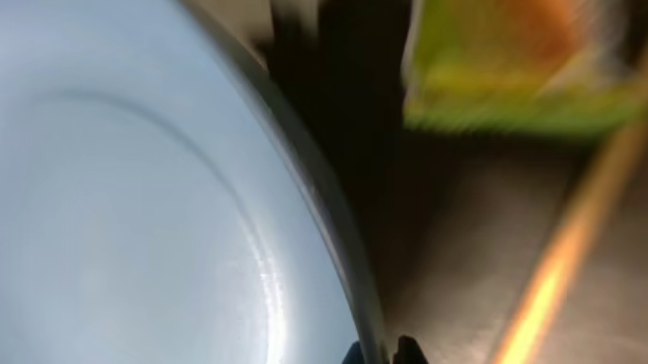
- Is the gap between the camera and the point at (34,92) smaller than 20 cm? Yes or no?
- Yes.
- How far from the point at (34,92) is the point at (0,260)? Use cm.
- Roughly 5.3 cm.
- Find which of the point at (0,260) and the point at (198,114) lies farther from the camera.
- The point at (0,260).
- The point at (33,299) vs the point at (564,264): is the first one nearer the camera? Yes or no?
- No.
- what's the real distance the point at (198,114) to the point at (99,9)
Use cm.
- Roughly 3.3 cm.
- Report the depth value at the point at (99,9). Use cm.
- Roughly 12.1 cm.
